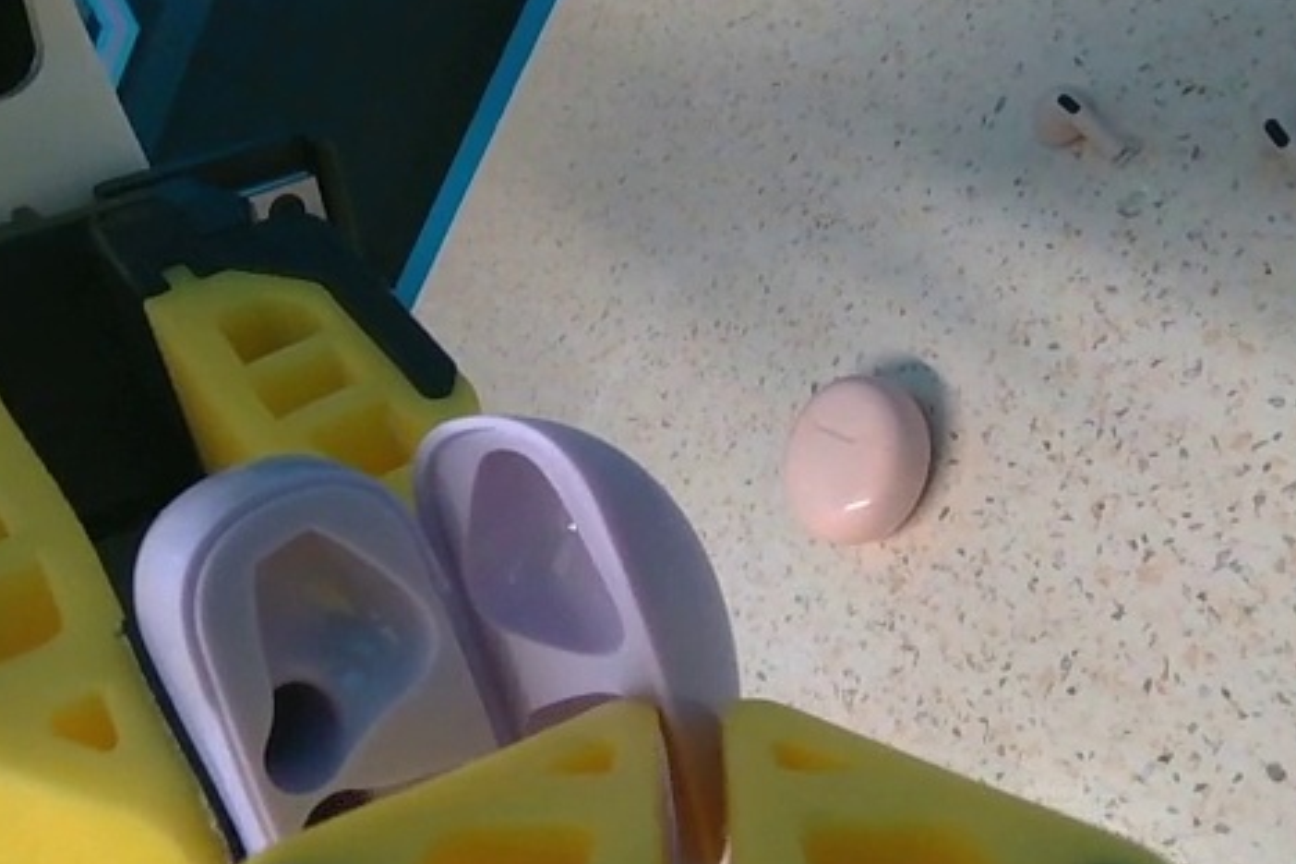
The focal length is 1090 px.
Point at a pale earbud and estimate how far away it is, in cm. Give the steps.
Pixel: (1064, 117)
Endpoints: (1034, 110), (1122, 133)
Size in pixels = sqrt((1122 - 1034)**2 + (133 - 110)**2) = 91 px
Actual size ~ 2.4 cm
Distance = focal length * actual size / size in pixels = 1090 * 2.4 / 91 = 28.7 cm
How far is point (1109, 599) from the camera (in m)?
0.250
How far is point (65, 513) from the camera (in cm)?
10.6
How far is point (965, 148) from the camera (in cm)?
33.4
